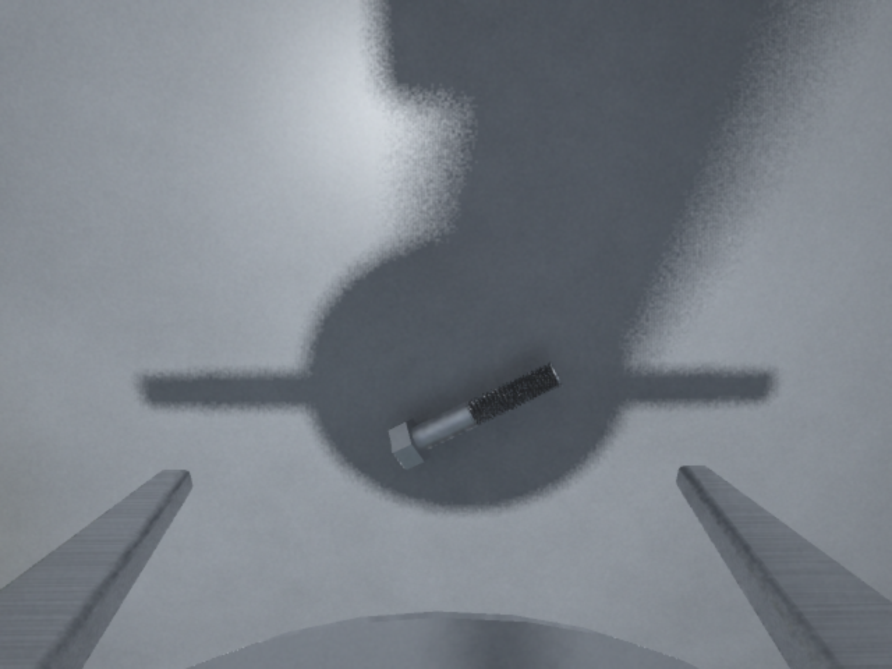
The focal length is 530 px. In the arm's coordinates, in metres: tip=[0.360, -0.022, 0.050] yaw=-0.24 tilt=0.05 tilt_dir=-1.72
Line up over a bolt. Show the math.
Bolt: pixel (467, 416)
Going straight down, the gripper lands at: (435, 384)
Error right in the picture ≈ 0.009 m
Error up in the picture ≈ -0.005 m
Picture right, in the arm's axes = (cos(yaw), sin(yaw)) = (cos(-0.24), sin(-0.24)) = (0.971, -0.238)
Picture up, in the arm's axes = (-sin(yaw), cos(yaw)) = (0.238, 0.971)
Move = error right × picture right + error up × picture up = 0.009 × (0.971, -0.238) + (-0.005) × (0.238, 0.971) = (0.008, -0.007) m
Goal = tip + move = (0.360, -0.022) + (0.008, -0.007) = (0.368, -0.029) m
Length of the move = √(0.008² + (-0.007)²) = 0.011 m
Lined up before the move (within 0.02 m)? 0.011 < 0.02, so yes
